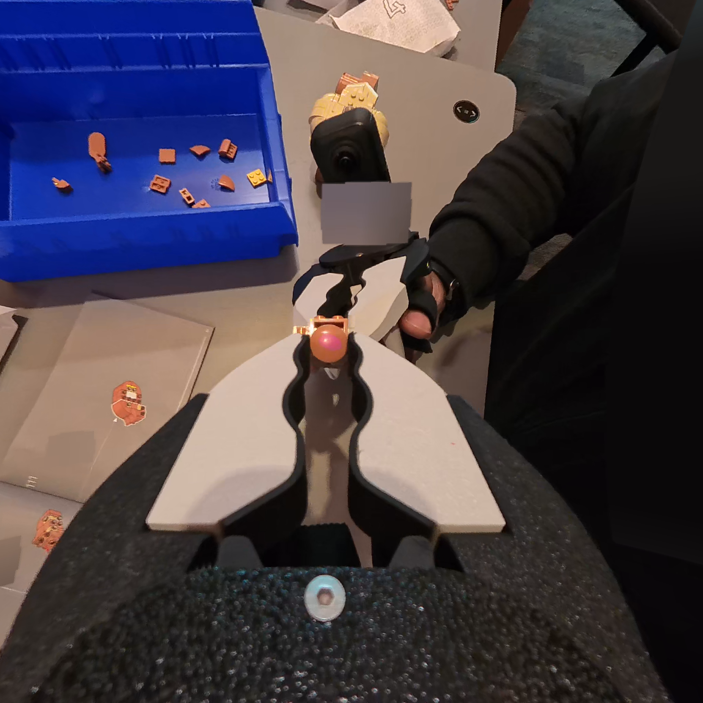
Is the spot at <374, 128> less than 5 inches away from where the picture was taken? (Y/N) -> N
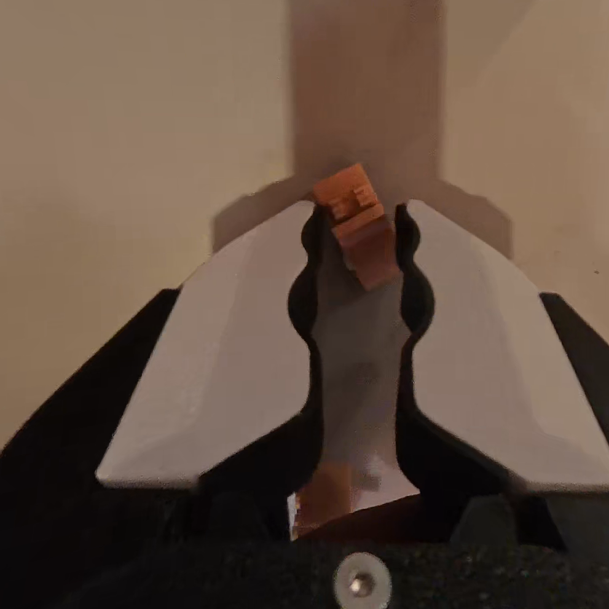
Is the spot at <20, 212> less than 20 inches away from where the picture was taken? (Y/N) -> Y
